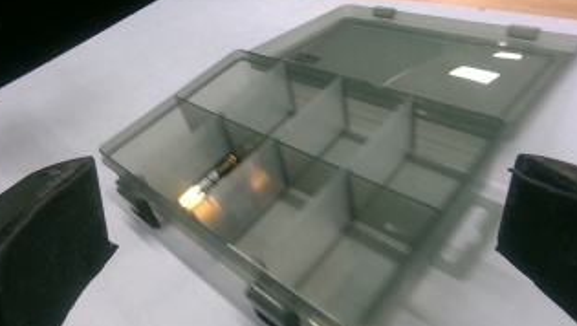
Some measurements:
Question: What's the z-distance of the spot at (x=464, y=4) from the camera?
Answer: Around 38.9 cm.

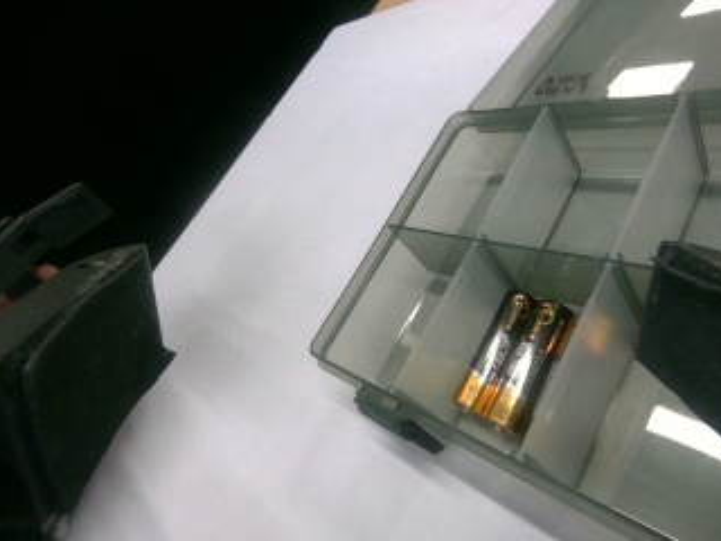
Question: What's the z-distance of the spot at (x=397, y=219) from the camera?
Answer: Around 21.4 cm.

